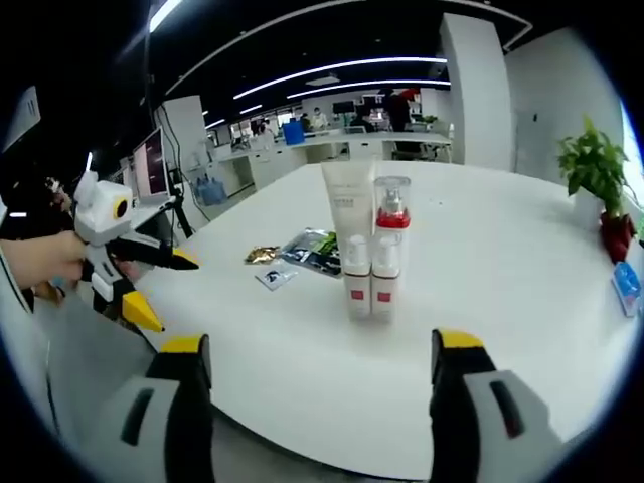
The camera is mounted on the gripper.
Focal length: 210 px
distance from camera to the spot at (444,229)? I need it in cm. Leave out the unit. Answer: 40.1
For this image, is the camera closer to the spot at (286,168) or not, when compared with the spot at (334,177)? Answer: No.
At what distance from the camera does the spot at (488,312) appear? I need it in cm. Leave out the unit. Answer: 21.1
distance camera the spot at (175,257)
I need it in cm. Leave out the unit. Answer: 25.0
